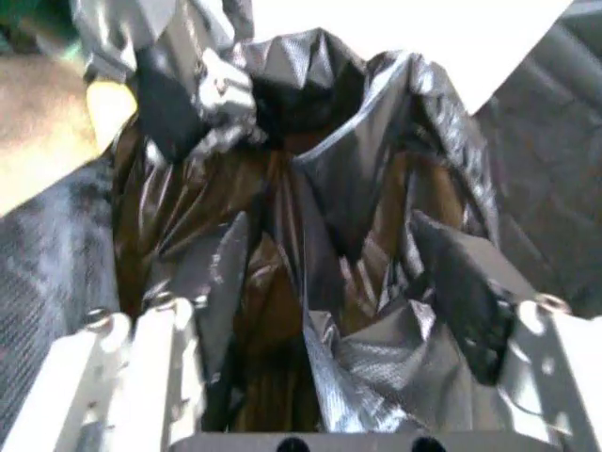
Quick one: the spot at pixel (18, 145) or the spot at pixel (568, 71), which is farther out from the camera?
Out of the spot at pixel (568, 71) and the spot at pixel (18, 145), the one further from the camera is the spot at pixel (18, 145).
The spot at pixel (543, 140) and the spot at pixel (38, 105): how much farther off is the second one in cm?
The camera's distance to the spot at pixel (38, 105) is greater than its distance to the spot at pixel (543, 140) by 21.5 cm.
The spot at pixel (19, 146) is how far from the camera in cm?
From the lens, the spot at pixel (19, 146) is about 46.3 cm away.
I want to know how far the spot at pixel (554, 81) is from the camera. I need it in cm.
The z-distance from the camera to the spot at pixel (554, 81) is 26.5 cm.
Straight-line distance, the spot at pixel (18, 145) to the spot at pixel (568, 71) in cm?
The distance from the spot at pixel (18, 145) to the spot at pixel (568, 71) is 69.4 cm.
